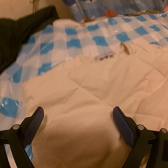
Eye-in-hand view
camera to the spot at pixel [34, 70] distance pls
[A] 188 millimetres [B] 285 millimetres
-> B
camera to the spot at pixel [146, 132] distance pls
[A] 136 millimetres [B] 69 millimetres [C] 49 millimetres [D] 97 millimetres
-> B
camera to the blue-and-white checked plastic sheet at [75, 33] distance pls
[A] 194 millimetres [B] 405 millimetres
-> B
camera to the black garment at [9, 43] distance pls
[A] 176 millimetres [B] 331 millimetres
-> B
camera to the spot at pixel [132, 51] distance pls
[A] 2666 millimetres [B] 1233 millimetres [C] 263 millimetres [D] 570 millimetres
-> C
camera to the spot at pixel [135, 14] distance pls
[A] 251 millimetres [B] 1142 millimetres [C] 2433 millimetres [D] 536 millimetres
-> D
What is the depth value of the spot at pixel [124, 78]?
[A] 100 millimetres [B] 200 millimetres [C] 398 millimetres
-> B
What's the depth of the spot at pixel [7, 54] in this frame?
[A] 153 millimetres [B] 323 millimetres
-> B
